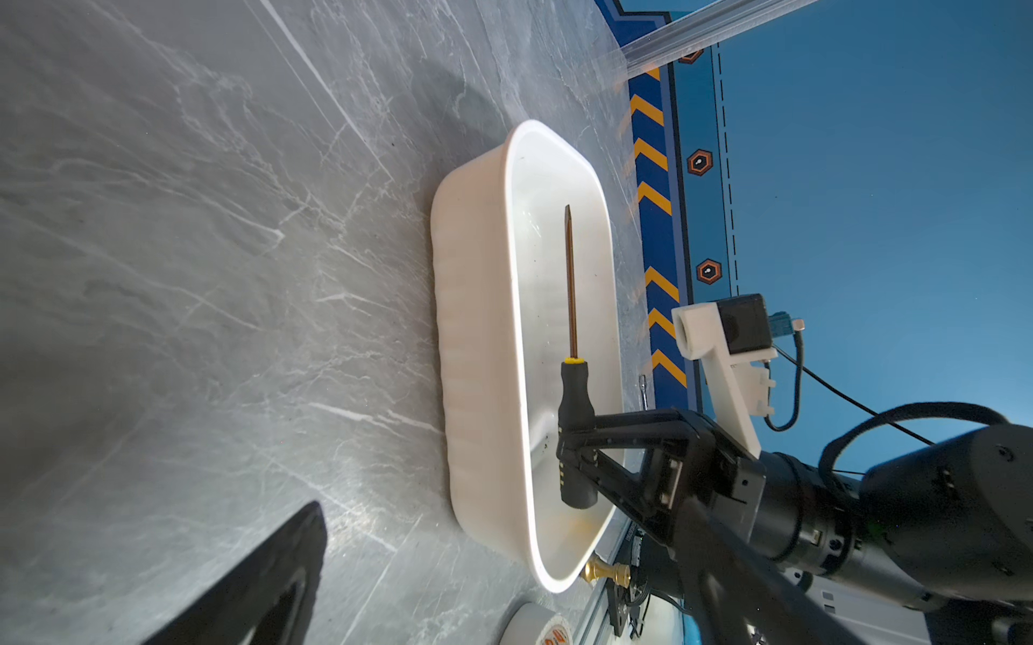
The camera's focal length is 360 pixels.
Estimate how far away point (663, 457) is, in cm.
22.1
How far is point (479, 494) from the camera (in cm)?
19.3
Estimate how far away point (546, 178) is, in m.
0.264
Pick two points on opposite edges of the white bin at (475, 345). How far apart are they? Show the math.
Real size ≈ 21.2 cm
Edge pixels: (513, 131), (547, 590)
Size in the image = √((547 − 513)² + (590 − 131)²) = 460 px
